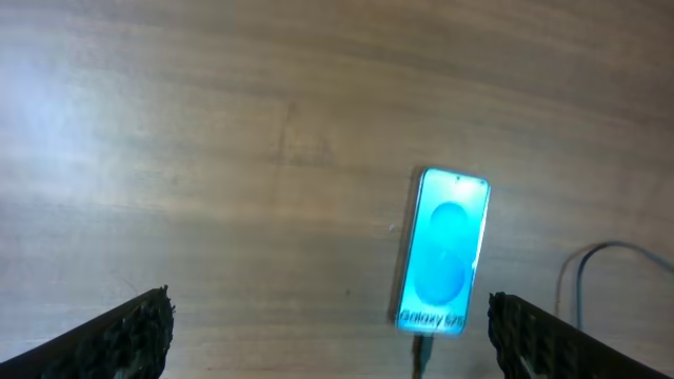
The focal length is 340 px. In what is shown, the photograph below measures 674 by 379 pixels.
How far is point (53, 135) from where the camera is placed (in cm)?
23.8

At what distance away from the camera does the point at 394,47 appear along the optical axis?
0.992ft

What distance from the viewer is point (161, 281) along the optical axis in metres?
0.257

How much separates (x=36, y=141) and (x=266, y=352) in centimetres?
23.0

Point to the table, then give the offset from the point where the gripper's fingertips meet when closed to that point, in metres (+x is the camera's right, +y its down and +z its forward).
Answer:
(329, 337), offset (-0.006, 0.092, 0.197)

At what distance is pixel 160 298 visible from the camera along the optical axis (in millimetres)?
90

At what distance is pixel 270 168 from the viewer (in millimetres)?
277

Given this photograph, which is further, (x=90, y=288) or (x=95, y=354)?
(x=90, y=288)

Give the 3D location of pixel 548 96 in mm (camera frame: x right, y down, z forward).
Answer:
(215, -96, 346)

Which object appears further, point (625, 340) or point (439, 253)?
point (625, 340)

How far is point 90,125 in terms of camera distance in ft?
0.799

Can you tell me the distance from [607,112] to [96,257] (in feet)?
1.646

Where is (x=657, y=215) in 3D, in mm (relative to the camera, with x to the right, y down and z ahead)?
(368, 29, 388)

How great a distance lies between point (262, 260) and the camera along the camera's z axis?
0.276 meters

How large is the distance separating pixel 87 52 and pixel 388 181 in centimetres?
24.9

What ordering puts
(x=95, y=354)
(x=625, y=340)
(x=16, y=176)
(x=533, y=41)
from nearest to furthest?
(x=95, y=354) → (x=16, y=176) → (x=533, y=41) → (x=625, y=340)

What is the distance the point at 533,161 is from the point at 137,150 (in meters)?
0.358

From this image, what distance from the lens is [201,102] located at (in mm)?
263
